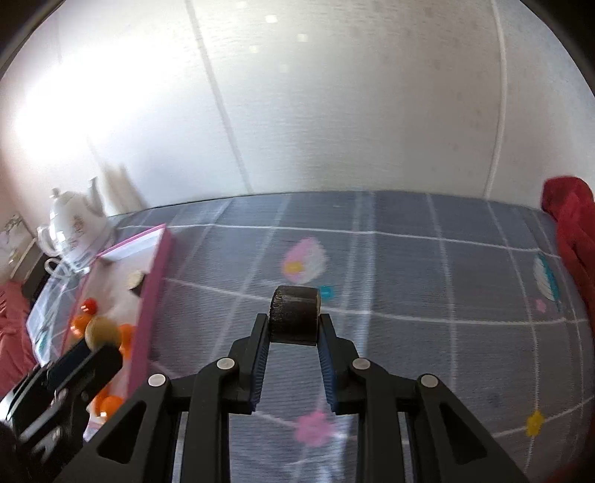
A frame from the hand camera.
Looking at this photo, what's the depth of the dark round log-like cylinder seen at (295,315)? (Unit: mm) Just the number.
109

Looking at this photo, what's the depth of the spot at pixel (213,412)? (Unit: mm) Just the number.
51

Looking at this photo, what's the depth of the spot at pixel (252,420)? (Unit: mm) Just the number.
148

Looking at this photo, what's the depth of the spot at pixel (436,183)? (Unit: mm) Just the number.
276

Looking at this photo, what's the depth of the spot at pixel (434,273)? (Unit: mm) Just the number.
202

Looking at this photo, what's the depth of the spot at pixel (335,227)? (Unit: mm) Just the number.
277

